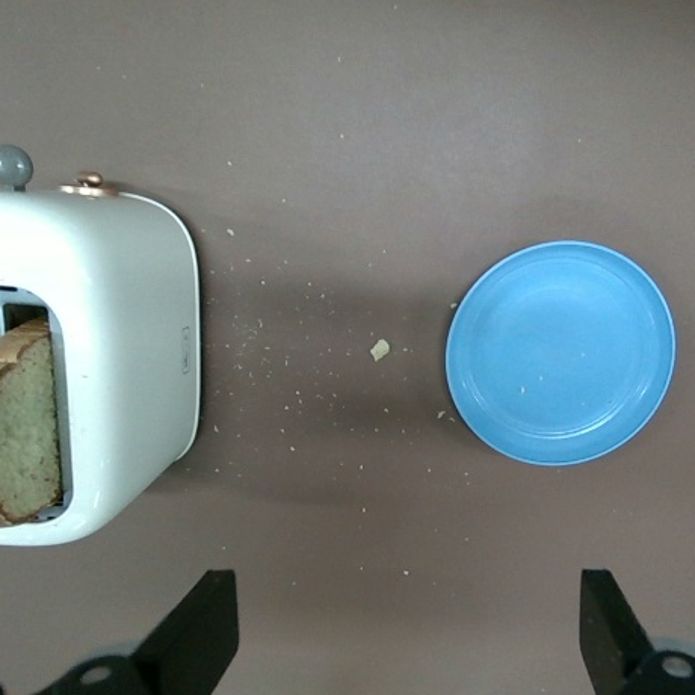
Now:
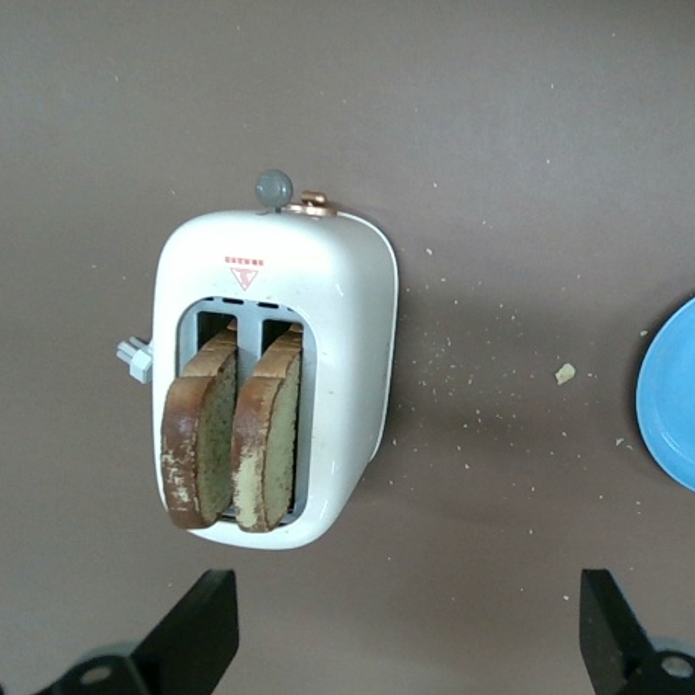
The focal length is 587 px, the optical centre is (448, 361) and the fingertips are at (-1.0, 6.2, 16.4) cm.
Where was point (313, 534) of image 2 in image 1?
[89, 526]
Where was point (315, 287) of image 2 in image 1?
[53, 267]
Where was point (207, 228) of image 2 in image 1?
out of view
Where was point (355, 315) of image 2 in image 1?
[109, 294]
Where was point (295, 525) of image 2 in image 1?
[64, 517]
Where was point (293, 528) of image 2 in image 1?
[63, 520]
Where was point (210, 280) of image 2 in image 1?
out of view
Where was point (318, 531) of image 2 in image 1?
[95, 523]
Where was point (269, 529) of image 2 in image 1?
[14, 523]
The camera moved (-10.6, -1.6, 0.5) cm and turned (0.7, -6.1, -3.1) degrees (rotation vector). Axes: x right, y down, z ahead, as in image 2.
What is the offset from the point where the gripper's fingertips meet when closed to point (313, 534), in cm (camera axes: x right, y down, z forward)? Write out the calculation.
In image 1: (89, 526)
Lens distortion: small
Without the rotation = (89, 526) rotated by (-0.7, 6.1, 3.1) degrees = (161, 507)
Shift in x = 161 − 313 = -152 px
Pixels from centre = 161 − 448 = -287 px
Depth = (focal length × move right − pixels from centre × move ahead) / shift = (587 × (-10.6) − (-287) × 0.5) / (-152) = (-6222.2 − (-143.5)) / (-152) = -6078.7 / (-152) = 40.0 cm
Right of the camera = (x − centre x) × depth / focal length = (313 − 448) × 40.0 / 587 = -9.2 cm
Down from the camera = (y − centre y) × depth / focal length = (534 − 361) × 40.0 / 587 = 11.8 cm
From the fingertips = (right, down, depth) − fingertips = (-9.2, 11.8, 40.0) − (-1.0, 6.2, 16.4) = (-8.2, 5.6, 23.6) cm
Would the fingertips close on that exact spot? no
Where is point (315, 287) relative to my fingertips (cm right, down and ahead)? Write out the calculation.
In image 1: (53, 267)
Lens distortion: small
Without the rotation = (53, 267) rotated by (-0.7, 6.1, 3.1) degrees = (144, 262)
Shift in x = 144 − 315 = -171 px
Pixels from centre = 144 − 448 = -304 px
Depth = (focal length × move right − pixels from centre × move ahead) / shift = (587 × (-10.6) − (-304) × 0.5) / (-171) = (-6222.2 − (-152)) / (-171) = -6070.2 / (-171) = 35.5 cm
Right of the camera = (x − centre x) × depth / focal length = (315 − 448) × 35.5 / 587 = -8.0 cm
Down from the camera = (y − centre y) × depth / focal length = (287 − 361) × 35.5 / 587 = -4.5 cm
From the fingertips = (right, down, depth) − fingertips = (-8.0, -4.5, 35.5) − (-1.0, 6.2, 16.4) = (-7.0, -10.7, 19.1) cm
Would the fingertips close on that exact spot? no
